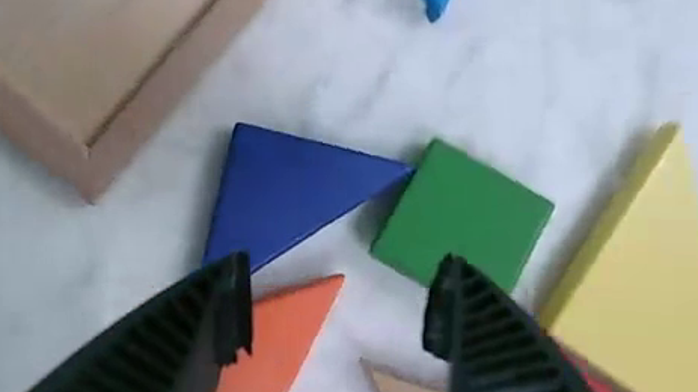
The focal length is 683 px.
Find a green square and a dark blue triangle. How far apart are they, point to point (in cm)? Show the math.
Green square: at (463, 213), depth ≈ 17.7 cm
Dark blue triangle: at (282, 190), depth ≈ 17.2 cm
Offset across the image ≈ 4.7 cm
Depth offset = 17.7 − 17.2 = 0.5 cm
Straight-line distance = √(offset across the image² + depth offset²) = √(4.7² + 0.5²) = 4.7 cm
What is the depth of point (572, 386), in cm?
9.0
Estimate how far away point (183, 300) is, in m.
0.112
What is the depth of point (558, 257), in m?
0.191
